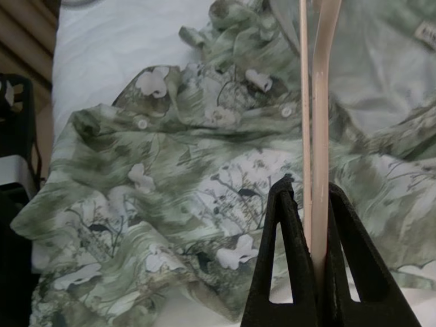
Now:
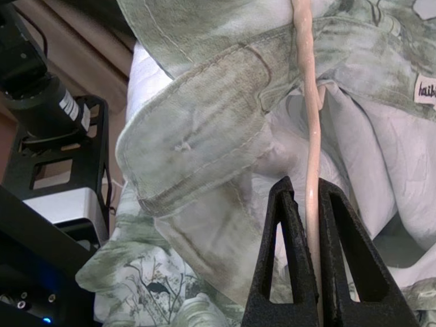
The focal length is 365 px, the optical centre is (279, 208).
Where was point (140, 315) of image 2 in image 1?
[83, 256]
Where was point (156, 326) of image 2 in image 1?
[100, 262]
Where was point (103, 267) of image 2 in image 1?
[43, 212]
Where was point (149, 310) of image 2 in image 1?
[92, 250]
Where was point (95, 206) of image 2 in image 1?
[26, 172]
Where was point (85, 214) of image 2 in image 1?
[17, 179]
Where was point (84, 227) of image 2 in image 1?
[16, 192]
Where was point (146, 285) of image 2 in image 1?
[88, 226]
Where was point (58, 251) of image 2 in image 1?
out of view
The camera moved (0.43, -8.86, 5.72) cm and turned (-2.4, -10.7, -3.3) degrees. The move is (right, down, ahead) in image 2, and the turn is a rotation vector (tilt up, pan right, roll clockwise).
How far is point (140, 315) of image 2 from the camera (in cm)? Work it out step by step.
Same point in image 1: (83, 256)
Lens distortion: small
Without the rotation = (83, 256) rotated by (2.4, 10.7, 3.3) degrees = (162, 229)
Shift in y = 229 - 315 = -86 px
Pixels from centre = 229 - 208 = 21 px
Depth = (focal length * move down - pixels from centre * move ahead) / shift = (365 * (-8.86) - 21 * 5.72) / (-86) = (-3233.9 - 120.12) / (-86) = -3354.02 / (-86) = 39.0 cm
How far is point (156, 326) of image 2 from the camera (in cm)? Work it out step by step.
Same point in image 1: (100, 262)
Lens distortion: small
Without the rotation = (100, 262) rotated by (2.4, 10.7, 3.3) degrees = (177, 236)
Shift in y = 236 - 326 = -90 px
Pixels from centre = 236 - 208 = 28 px
Depth = (focal length * move down - pixels from centre * move ahead) / shift = (365 * (-8.86) - 28 * 5.72) / (-90) = (-3233.9 - 160.16) / (-90) = -3394.06 / (-90) = 37.7 cm
